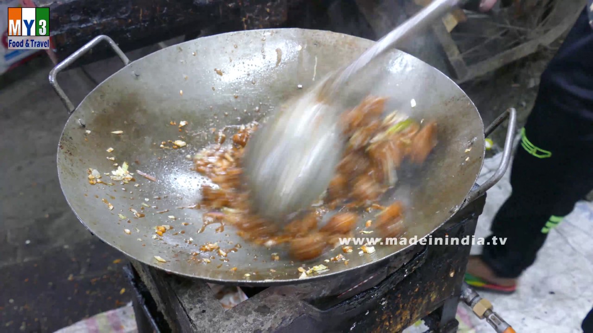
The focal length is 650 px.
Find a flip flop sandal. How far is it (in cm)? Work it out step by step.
Pixel: (488, 285)
Opposite edges: (463, 278), (514, 291)
Apparent size = sqrt((514 - 463)^2 + (291 - 278)^2) = 53 px
Physical size: about 10.7 cm
Depth = focal length * physical size / apparent size = 650 * 10.7 / 53 = 131.2 cm
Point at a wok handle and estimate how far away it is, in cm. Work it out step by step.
Pixel: (505, 153)
Opposite edges: (465, 205), (514, 109)
Apparent size = sqrt((514 - 465)^2 + (205 - 109)^2) = 108 px
Physical size: about 13.1 cm
Depth = focal length * physical size / apparent size = 650 * 13.1 / 108 = 78.8 cm
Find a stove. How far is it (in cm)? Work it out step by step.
Pixel: (321, 299)
Opposite edges: (137, 316), (461, 278)
Apparent size = sqrt((461 - 137)^2 + (316 - 278)^2) = 326 px
Physical size: about 42.7 cm
Depth = focal length * physical size / apparent size = 650 * 42.7 / 326 = 85.1 cm
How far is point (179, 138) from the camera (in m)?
0.992
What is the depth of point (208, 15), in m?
1.256
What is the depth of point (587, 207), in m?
1.515
